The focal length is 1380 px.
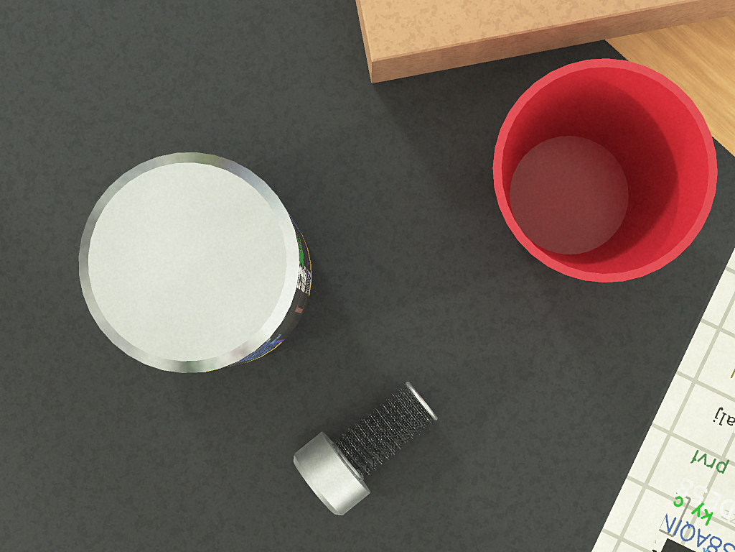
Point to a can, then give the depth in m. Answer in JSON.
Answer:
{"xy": [193, 264], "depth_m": 0.460}

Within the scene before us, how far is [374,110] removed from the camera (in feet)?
1.878

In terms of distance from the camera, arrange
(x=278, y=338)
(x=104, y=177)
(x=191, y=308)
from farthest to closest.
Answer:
1. (x=104, y=177)
2. (x=278, y=338)
3. (x=191, y=308)

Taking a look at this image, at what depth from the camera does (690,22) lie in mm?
571

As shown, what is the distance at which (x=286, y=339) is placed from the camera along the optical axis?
1.865ft

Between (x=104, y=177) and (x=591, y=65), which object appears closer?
(x=591, y=65)

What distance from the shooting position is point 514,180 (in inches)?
22.33

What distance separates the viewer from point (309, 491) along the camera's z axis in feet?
1.856

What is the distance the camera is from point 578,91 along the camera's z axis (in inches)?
20.04

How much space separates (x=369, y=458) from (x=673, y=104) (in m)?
0.179

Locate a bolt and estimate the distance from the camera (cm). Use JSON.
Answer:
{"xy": [354, 456], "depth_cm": 54.5}

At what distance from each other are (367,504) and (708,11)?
0.241 m

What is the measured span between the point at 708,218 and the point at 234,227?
21.5cm

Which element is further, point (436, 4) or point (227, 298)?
point (436, 4)

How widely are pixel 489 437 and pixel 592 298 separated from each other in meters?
0.071

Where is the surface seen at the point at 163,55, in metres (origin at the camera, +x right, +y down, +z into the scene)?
(-0.085, -0.091, 0.573)

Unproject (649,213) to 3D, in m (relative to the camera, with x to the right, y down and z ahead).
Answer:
(0.109, -0.024, 0.536)

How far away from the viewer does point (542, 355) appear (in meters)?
0.568

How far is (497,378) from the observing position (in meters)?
0.568
